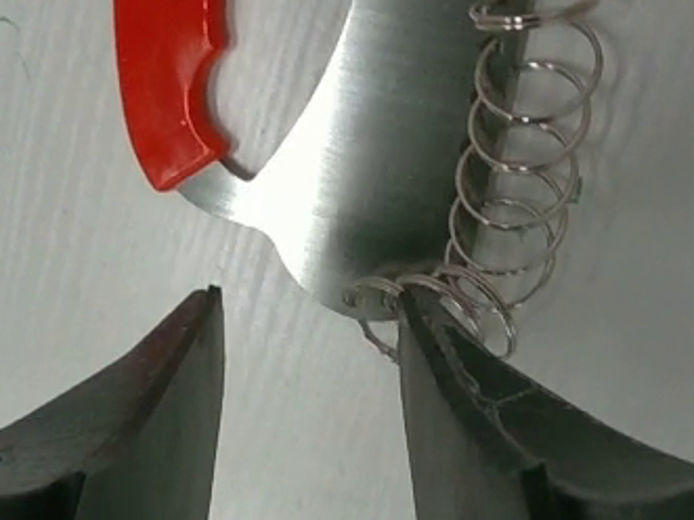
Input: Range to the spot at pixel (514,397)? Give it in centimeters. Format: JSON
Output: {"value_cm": 9.6}
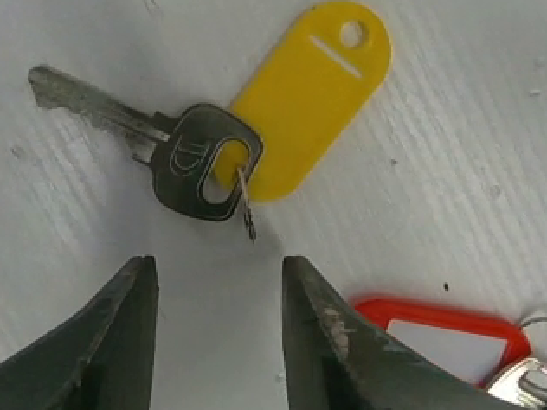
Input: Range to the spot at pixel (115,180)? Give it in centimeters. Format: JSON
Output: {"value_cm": 14.8}
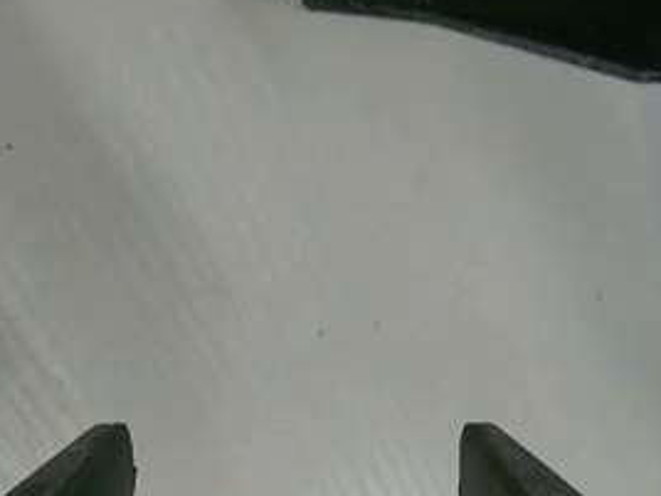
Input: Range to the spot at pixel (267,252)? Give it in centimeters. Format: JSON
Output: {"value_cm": 23.2}
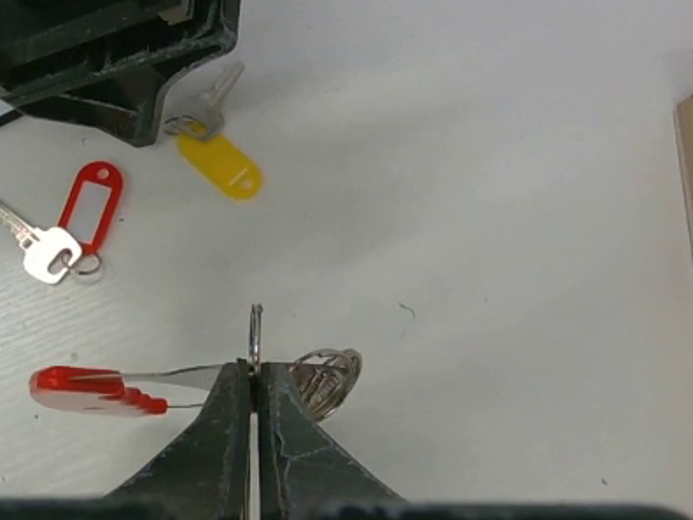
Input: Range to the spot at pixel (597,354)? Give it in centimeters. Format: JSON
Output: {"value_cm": 35.9}
